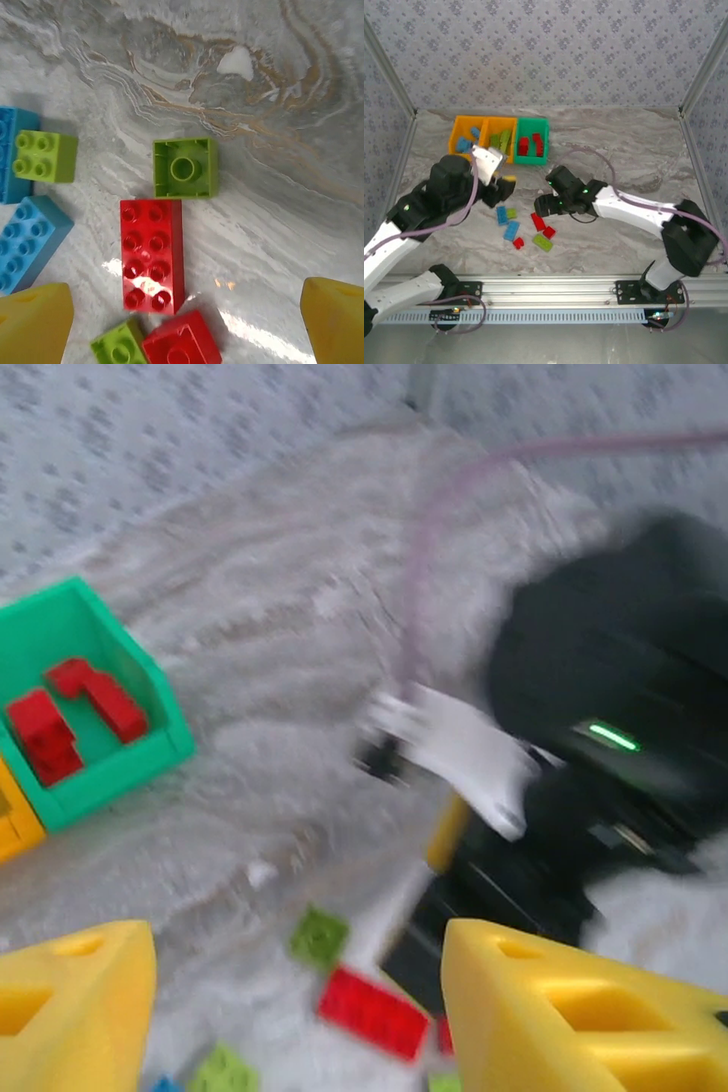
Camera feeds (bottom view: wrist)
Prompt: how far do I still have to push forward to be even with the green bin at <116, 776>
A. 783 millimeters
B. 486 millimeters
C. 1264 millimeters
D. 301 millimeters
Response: D.

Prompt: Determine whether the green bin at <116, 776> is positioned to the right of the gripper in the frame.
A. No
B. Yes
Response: A.

